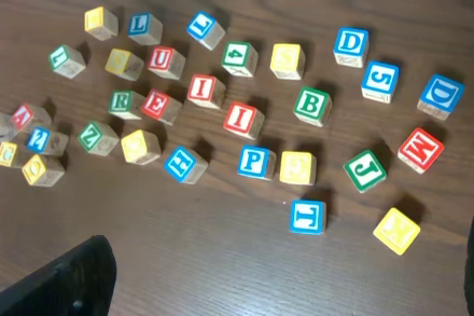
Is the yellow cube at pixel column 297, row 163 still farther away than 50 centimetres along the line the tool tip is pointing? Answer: nope
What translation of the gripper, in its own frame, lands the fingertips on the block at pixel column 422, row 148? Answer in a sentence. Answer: Using the gripper's own axes, the move from the fingertips to the block at pixel column 422, row 148 is 13.0 centimetres to the right, 7.9 centimetres down and 20.9 centimetres forward.
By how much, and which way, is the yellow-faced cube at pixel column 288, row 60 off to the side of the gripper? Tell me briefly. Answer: Something like 0.8 centimetres to the right.
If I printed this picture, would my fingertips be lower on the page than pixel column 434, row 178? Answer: Yep.
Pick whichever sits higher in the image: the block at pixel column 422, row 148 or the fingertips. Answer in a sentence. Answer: The block at pixel column 422, row 148 is higher in the image.
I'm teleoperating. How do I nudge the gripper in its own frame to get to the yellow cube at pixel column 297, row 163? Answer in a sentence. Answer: You'd move 1.7 centimetres to the right, 10.7 centimetres down and 22.8 centimetres forward.
